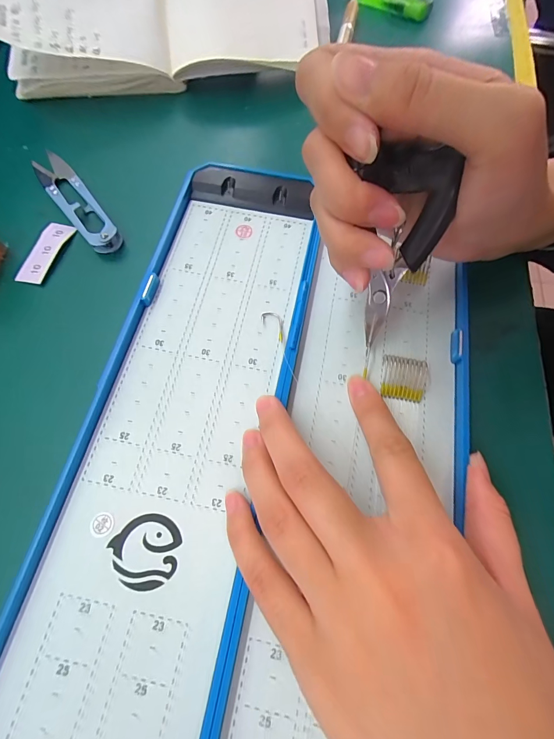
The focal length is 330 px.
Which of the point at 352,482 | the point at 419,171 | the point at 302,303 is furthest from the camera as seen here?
the point at 302,303

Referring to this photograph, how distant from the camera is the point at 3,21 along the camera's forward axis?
0.222 m

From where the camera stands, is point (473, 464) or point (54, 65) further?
point (54, 65)

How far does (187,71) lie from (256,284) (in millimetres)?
191

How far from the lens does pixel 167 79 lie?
0.843 feet

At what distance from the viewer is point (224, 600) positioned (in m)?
0.135

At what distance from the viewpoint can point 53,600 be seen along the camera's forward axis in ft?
0.442

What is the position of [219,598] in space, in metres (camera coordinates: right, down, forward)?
(-0.023, 0.093, 0.135)

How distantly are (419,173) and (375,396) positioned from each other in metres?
0.095

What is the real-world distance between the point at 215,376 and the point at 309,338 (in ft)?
0.179

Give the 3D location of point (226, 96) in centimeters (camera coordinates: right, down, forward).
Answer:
(-4.1, -22.0, 26.8)

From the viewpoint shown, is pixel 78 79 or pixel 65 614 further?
pixel 78 79

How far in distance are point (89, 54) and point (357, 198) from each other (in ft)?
0.826

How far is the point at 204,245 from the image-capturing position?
0.204 m

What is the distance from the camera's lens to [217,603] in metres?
0.135

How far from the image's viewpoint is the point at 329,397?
0.554 ft

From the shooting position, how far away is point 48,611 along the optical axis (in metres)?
0.134

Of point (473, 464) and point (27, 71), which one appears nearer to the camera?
point (473, 464)

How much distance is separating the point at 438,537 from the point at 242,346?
12.1 cm

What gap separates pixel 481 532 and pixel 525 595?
22 millimetres

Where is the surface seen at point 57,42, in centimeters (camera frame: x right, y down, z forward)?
(-15.2, -22.6, 23.1)

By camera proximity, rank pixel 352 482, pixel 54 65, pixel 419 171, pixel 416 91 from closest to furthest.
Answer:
pixel 416 91 → pixel 419 171 → pixel 352 482 → pixel 54 65

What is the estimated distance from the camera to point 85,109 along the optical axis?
27.0cm
